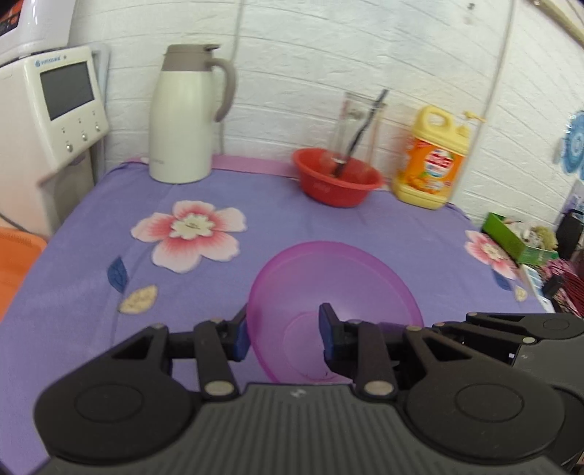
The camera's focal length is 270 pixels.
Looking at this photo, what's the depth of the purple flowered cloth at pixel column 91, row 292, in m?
0.231

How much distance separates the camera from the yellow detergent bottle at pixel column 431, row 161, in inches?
21.0

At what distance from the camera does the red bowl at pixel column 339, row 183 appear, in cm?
44.1

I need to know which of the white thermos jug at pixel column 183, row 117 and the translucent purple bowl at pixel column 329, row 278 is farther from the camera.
white thermos jug

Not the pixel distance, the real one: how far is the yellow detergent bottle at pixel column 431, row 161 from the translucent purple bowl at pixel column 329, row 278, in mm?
497

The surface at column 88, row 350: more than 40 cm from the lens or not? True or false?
False.

